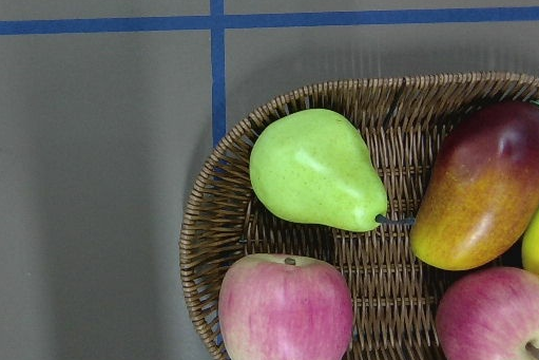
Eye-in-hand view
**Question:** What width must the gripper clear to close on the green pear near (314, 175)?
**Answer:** 80 millimeters

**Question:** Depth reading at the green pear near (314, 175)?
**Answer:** 292 millimeters

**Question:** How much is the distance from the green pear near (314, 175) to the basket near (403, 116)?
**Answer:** 90 millimeters

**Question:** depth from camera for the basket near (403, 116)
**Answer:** 336 millimeters

